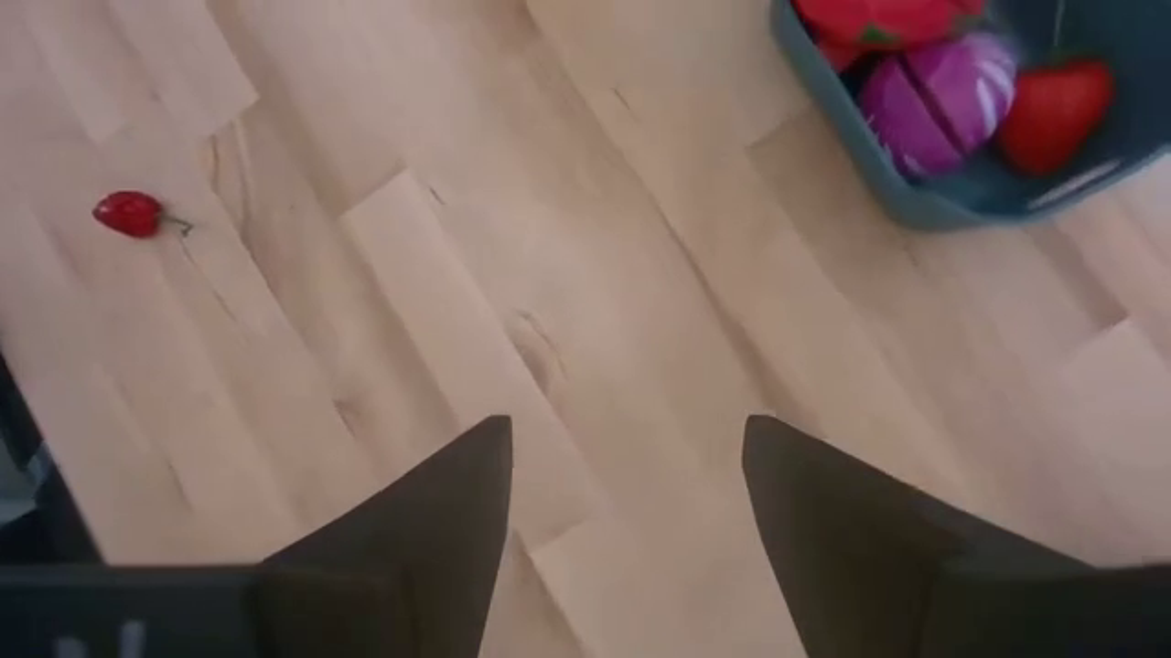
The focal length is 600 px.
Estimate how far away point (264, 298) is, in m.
0.298
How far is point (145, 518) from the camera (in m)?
0.301
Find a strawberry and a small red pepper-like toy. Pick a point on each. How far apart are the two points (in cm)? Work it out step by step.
Strawberry: at (1063, 101), depth ≈ 22.1 cm
Small red pepper-like toy: at (128, 211), depth ≈ 29.4 cm
Gap across the image ≈ 40.9 cm
Depth gap = 29.4 - 22.1 = 7.3 cm
Straight-line distance = sqrt(gap across the image^2 + depth gap^2) = sqrt(40.9^2 + 7.3^2) = 41.5 cm
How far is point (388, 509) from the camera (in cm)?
6.9
